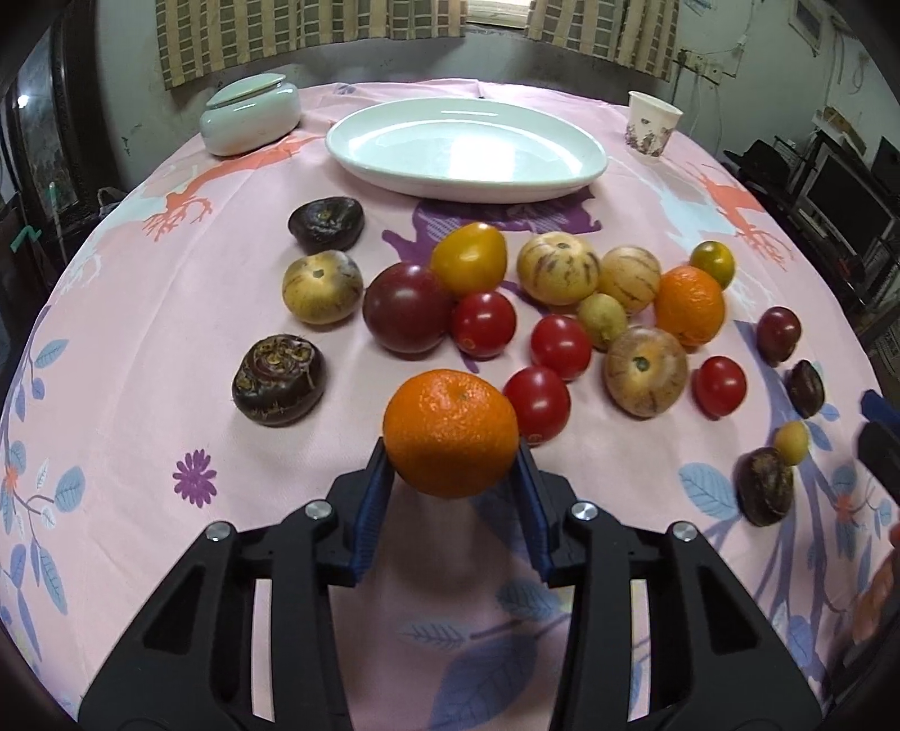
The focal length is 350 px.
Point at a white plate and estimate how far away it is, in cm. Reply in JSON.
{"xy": [467, 150], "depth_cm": 28.7}
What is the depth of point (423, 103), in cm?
32.6
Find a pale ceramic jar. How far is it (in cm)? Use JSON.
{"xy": [254, 110], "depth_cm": 27.5}
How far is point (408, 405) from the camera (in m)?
0.102
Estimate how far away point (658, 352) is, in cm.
13.2
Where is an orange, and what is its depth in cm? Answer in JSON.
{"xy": [451, 430], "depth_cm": 9.8}
